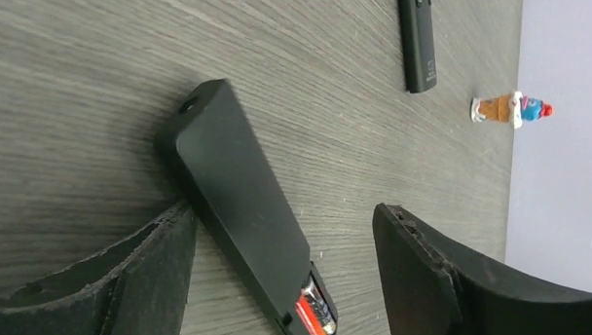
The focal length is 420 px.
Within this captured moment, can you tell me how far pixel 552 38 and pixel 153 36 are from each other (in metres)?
0.810

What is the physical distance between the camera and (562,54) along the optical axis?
2.388 feet

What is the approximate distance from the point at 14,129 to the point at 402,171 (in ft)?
0.851

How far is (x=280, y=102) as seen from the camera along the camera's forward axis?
194 millimetres

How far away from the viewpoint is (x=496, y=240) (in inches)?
24.54

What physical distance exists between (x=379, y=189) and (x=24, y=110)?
218mm

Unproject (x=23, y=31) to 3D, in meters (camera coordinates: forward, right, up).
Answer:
(0.107, -0.070, 0.035)

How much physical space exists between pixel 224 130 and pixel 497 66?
549 mm

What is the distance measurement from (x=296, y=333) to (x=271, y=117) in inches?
3.82

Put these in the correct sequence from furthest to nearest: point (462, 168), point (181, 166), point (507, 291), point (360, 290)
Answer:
1. point (462, 168)
2. point (360, 290)
3. point (181, 166)
4. point (507, 291)

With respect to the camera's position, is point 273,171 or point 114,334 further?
point 273,171

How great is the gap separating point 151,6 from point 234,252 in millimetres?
89

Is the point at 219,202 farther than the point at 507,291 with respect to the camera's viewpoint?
Yes

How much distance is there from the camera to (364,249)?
0.269 meters

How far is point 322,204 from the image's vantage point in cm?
22.7

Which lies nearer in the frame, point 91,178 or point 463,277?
point 463,277

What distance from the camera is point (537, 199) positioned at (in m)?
0.716

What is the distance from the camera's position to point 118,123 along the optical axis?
130mm

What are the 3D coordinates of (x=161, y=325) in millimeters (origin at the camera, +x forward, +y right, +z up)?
(109, -35, -41)

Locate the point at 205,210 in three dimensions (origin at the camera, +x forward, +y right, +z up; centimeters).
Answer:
(14.2, -3.0, -1.5)

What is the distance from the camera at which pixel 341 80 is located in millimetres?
238

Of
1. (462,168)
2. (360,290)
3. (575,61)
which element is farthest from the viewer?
(575,61)

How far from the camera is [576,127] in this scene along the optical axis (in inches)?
27.50
